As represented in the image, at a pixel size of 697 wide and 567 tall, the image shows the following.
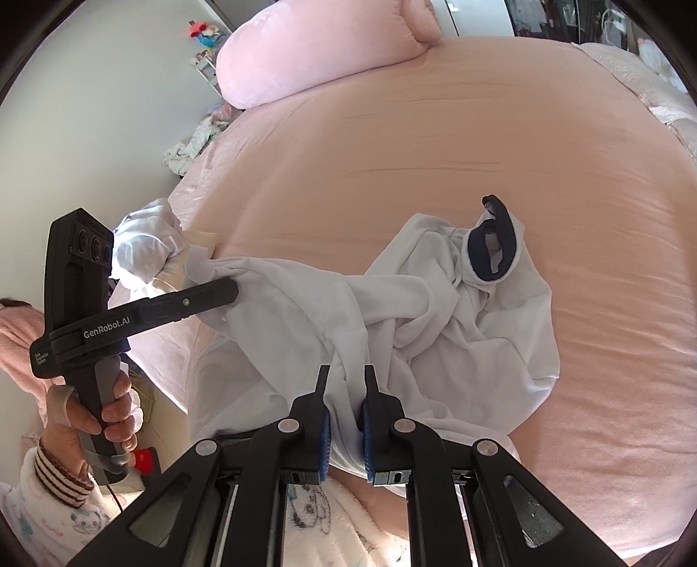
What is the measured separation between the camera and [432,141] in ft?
1.015

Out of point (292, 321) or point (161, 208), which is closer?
point (292, 321)

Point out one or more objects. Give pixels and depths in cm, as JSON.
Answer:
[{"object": "white garment", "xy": [435, 314], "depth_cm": 15.6}, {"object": "navy collar", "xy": [497, 244], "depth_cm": 16.5}]

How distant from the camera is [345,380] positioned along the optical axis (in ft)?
0.354

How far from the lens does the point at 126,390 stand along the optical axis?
0.510 ft

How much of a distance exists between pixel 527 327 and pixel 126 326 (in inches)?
9.53

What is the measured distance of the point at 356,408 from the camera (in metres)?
0.100

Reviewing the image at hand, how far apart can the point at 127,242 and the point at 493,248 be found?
43.6cm

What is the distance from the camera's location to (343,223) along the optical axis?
0.295 m

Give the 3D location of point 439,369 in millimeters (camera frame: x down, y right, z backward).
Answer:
(42, 58, -161)

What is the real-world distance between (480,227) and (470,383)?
0.108 metres

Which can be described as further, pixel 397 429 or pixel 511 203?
pixel 511 203

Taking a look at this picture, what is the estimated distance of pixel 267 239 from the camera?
34.4 cm

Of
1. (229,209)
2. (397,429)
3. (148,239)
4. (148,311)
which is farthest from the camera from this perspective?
(229,209)

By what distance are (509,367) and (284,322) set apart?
0.143 meters

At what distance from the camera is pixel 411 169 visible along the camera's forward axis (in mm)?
295

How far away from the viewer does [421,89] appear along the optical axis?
40.9cm

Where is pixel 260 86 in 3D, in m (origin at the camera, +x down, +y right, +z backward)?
(-0.771, -0.314, -0.690)
